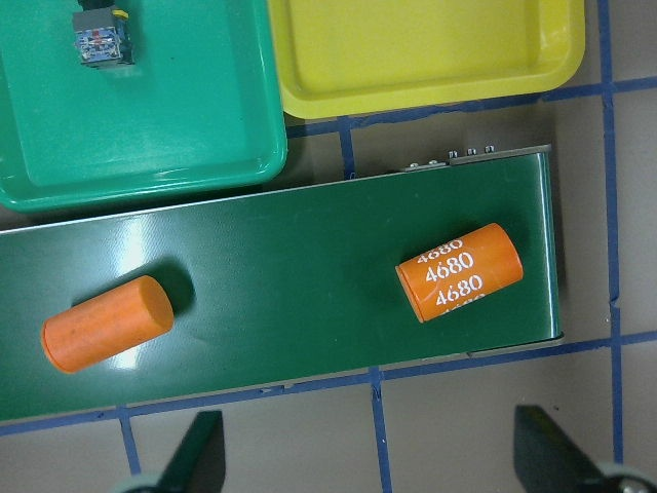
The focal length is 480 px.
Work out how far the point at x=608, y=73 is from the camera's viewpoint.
0.419 meters

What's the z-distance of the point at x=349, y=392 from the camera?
0.461 meters

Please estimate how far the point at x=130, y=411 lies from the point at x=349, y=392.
0.210 meters

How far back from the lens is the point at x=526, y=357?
0.462 meters

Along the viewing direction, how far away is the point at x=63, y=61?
0.398 meters

